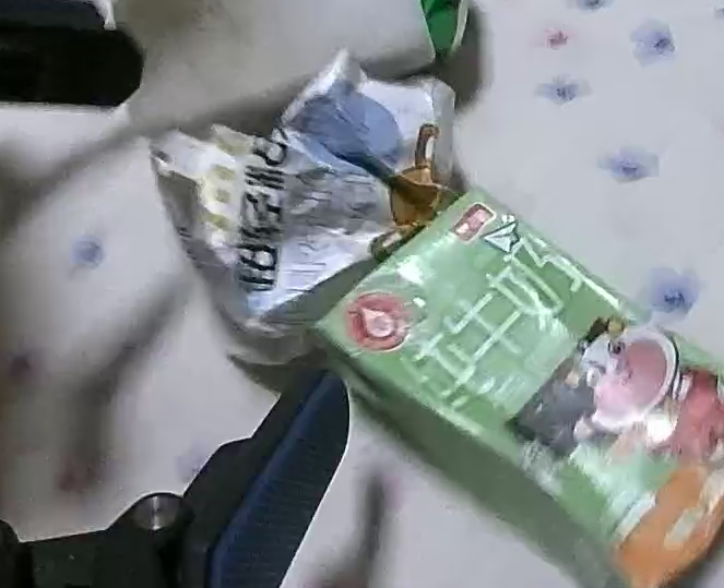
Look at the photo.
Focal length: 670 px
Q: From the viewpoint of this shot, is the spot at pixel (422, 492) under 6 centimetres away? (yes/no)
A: No.
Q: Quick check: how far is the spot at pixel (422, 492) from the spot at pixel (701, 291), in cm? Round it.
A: Around 9 centimetres.
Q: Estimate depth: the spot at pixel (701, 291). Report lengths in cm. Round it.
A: Around 15 centimetres.
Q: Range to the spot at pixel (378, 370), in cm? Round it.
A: Around 13 centimetres.
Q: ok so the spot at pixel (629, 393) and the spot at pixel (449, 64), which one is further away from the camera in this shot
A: The spot at pixel (449, 64).
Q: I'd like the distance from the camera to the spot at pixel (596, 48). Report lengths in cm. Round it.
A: Around 20 centimetres.
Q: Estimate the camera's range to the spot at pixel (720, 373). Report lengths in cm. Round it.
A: Around 12 centimetres.
